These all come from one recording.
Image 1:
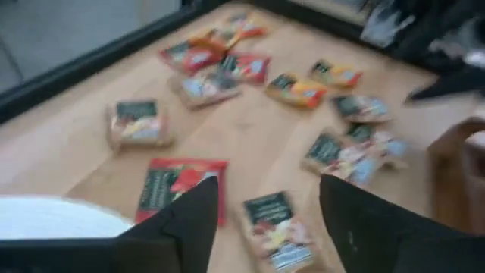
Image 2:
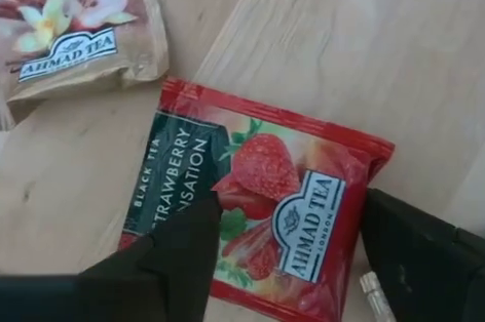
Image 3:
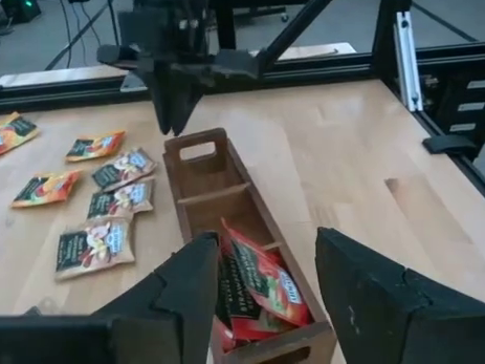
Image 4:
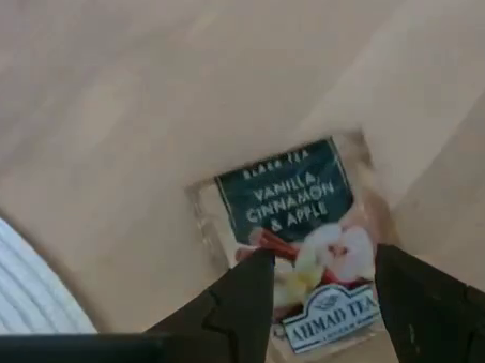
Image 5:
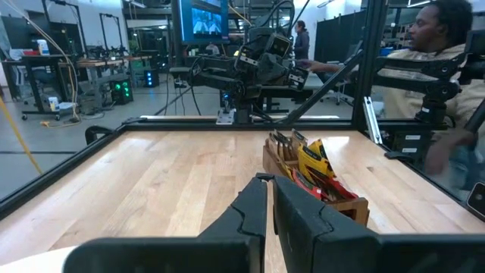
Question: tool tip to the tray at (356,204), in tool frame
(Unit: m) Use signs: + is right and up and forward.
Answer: [+0.130, -0.127, +0.165]

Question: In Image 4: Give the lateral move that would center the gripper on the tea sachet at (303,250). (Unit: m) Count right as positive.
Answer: -0.006

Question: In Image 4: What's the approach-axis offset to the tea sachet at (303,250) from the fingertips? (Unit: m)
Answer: 0.006

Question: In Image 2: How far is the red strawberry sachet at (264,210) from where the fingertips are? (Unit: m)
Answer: 0.019

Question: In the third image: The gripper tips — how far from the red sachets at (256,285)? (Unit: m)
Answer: 0.108

